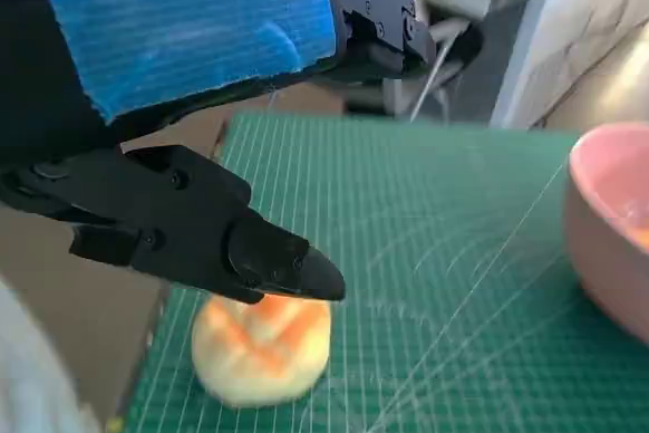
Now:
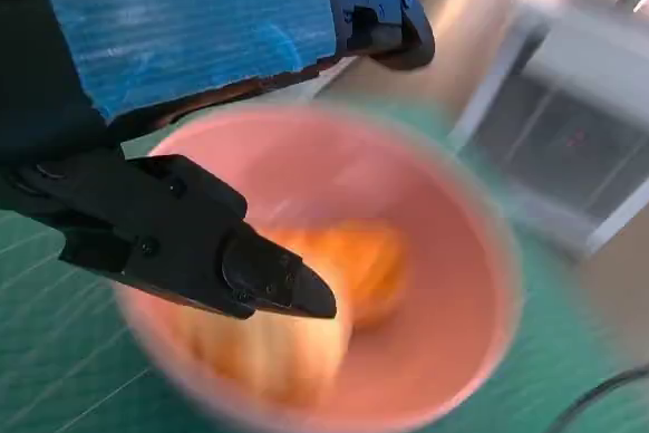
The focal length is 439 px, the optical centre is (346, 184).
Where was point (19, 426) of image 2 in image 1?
[486, 332]
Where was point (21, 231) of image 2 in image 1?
[423, 207]
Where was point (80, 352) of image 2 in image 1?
[501, 291]
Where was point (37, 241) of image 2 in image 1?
[435, 214]
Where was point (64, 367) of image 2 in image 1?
[495, 300]
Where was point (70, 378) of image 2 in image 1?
[503, 308]
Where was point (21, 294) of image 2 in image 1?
[444, 248]
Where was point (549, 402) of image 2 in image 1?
out of view
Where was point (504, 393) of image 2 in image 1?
out of view
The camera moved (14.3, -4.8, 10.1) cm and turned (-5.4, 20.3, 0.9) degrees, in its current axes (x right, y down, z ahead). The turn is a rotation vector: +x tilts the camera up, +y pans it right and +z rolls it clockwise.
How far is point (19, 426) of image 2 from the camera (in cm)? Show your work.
Same point in image 1: (486, 332)
Lens distortion: small
With the camera's turn undone = (486, 332) rotated by (5.4, -20.3, -0.9) degrees = (326, 280)
Shift in x = 326 - 19 = 307 px
Pixels from centre = 326 - 346 = -20 px
Depth = (focal length * move right - pixels from centre * move ahead) / shift = (439 * 14.3 - (-20) * 10.1) / 307 = (6277.7 - (-202)) / 307 = 6479.7 / 307 = 21.1 cm
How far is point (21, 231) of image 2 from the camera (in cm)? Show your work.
Same point in image 1: (423, 207)
Lens distortion: small
With the camera's turn undone = (423, 207) rotated by (5.4, -20.3, -0.9) degrees = (266, 165)
Shift in x = 266 - 21 = 245 px
Pixels from centre = 266 - 346 = -80 px
Depth = (focal length * move right - pixels from centre * move ahead) / shift = (439 * 14.3 - (-80) * 10.1) / 245 = (6277.7 - (-808)) / 245 = 7085.7 / 245 = 28.9 cm
